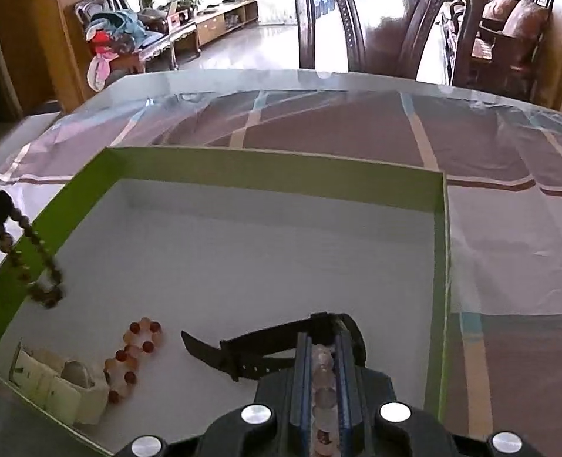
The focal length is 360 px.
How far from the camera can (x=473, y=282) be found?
0.767 feet

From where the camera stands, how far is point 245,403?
189 mm

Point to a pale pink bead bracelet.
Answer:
(323,399)

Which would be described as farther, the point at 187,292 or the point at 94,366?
the point at 187,292

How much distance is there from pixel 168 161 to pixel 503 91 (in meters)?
2.405

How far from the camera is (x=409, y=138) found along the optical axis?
0.384m

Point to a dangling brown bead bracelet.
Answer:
[37,269]

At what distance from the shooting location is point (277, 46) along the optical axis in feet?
11.170

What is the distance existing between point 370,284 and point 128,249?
0.659ft

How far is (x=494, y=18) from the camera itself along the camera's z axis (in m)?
2.078

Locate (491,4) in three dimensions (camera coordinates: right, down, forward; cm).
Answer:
(170.7, -196.8, 226.5)

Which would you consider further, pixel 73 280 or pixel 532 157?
pixel 532 157

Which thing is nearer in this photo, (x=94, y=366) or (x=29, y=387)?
(x=29, y=387)

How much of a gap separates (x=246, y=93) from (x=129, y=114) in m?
0.191

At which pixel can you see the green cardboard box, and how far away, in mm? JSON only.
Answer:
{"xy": [272, 172], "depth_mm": 254}

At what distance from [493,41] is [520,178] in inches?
84.55

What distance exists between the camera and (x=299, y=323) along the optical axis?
0.667ft

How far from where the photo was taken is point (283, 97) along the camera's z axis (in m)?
0.488

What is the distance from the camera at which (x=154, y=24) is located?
9.110 feet

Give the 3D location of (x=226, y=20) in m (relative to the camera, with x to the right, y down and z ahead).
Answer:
(-0.703, -2.470, 3.769)
